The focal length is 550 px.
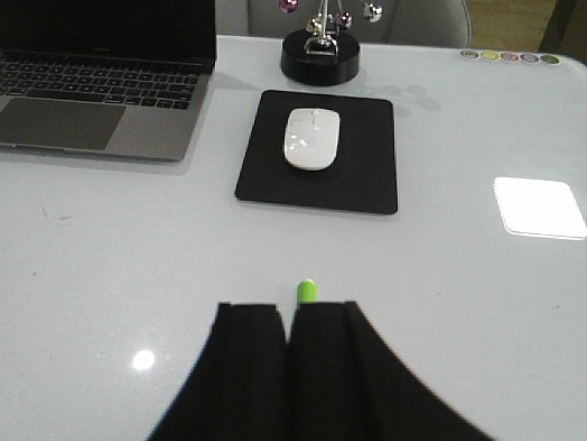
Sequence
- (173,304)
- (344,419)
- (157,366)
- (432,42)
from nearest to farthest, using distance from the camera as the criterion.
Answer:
(344,419) < (157,366) < (173,304) < (432,42)

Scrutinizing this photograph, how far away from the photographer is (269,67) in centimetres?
73.5

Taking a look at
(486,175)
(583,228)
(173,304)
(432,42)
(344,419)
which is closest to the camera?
(344,419)

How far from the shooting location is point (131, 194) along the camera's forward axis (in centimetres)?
54.8

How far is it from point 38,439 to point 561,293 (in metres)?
0.424

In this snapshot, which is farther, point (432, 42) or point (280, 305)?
point (432, 42)

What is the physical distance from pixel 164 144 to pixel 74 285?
0.192 m

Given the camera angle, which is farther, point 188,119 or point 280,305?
point 188,119

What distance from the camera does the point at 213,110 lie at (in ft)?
2.159

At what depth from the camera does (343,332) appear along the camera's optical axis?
10.6cm

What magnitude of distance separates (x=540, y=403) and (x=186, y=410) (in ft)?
1.308

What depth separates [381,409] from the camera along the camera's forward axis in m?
0.080

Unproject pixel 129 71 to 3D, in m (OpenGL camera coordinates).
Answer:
(-0.210, 0.190, -0.695)

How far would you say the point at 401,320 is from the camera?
0.458 metres

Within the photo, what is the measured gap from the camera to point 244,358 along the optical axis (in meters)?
0.095

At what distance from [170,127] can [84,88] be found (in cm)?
13.7

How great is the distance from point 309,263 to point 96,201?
8.63 inches

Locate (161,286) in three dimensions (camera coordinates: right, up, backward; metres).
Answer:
(-0.112, -0.056, -0.470)

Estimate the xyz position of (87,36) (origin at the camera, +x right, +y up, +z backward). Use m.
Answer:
(-0.270, 0.241, -0.712)

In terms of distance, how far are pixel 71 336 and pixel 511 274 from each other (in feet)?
1.226

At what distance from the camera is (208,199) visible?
548mm

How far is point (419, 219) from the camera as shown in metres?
0.541

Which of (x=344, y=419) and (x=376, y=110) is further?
(x=376, y=110)
